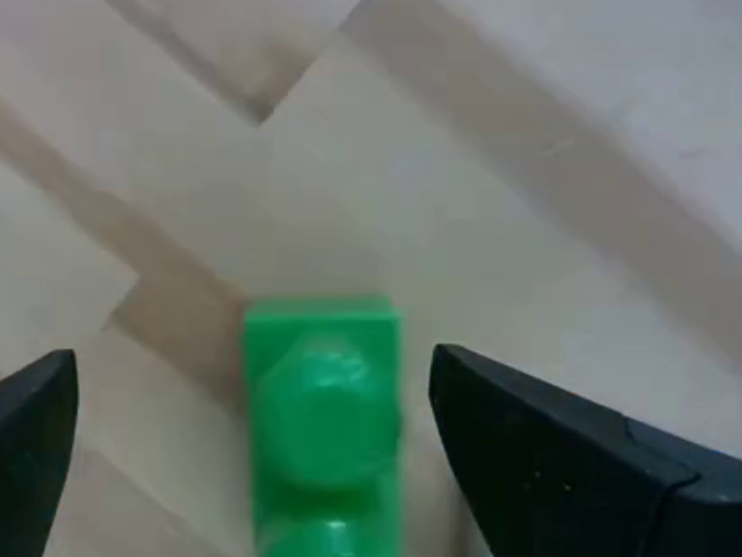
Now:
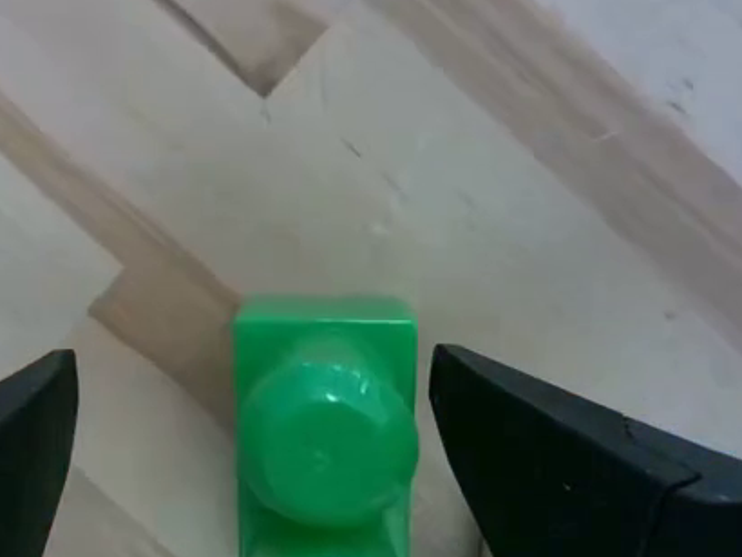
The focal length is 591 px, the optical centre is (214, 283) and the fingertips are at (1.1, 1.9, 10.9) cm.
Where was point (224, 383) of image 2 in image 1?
[234, 376]
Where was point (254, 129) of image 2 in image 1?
[250, 152]
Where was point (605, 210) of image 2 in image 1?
[562, 214]
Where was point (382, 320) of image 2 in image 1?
[373, 316]
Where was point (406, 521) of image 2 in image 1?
[396, 484]
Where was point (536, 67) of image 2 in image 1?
[496, 92]
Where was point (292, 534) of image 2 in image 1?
[302, 501]
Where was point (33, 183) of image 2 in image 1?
[56, 204]
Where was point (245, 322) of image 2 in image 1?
[252, 322]
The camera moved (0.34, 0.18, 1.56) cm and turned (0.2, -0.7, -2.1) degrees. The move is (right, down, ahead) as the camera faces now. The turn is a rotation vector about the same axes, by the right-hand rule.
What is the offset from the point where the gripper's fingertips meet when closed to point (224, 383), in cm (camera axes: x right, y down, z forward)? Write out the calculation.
Match in image 1: (234, 376)
Lens distortion: small
With the camera's turn undone = (234, 376) rotated by (-0.2, 0.7, 2.1) degrees = (238, 379)
Disparity in x = 238 - 224 = 14 px
Pixels from centre = 238 - 214 = 24 px
Depth = (focal length × move right - pixels from centre × move ahead) / disparity = (591 × 0.34 - 24 × 1.56) / 14 = (200.94 - 37.44) / 14 = 163.5 / 14 = 11.7 cm
Right of the camera = (x - centre x) × depth / focal length = (224 - 214) × 11.7 / 591 = 0.2 cm
Down from the camera = (y - centre y) × depth / focal length = (383 - 283) × 11.7 / 591 = 2.0 cm
From the fingertips = (right, down, depth) - fingertips = (0.2, 2.0, 11.7) - (1.1, 1.9, 10.9) = (-0.9, 0.1, 0.8) cm
Between the fingers? maybe
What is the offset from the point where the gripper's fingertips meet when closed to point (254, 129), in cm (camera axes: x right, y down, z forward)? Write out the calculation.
Match in image 1: (250, 152)
Lens distortion: small
With the camera's turn undone = (250, 152) rotated by (-0.2, 0.7, 2.1) degrees = (262, 156)
Disparity in y = 156 - 129 = 27 px
Pixels from centre = 156 - 283 = -127 px
Depth = (focal length × move down - pixels from centre × move ahead) / disparity = (591 × 0.18 - (-127) × 1.56) / 27 = (106.38 - (-198.12)) / 27 = 304.5 / 27 = 11.3 cm
Right of the camera = (x - centre x) × depth / focal length = (254 - 214) × 11.3 / 591 = 0.8 cm
Down from the camera = (y - centre y) × depth / focal length = (129 - 283) × 11.3 / 591 = -2.9 cm
From the fingertips = (right, down, depth) - fingertips = (0.8, -2.9, 11.3) - (1.1, 1.9, 10.9) = (-0.3, -4.8, 0.4) cm
Between the fingers? no
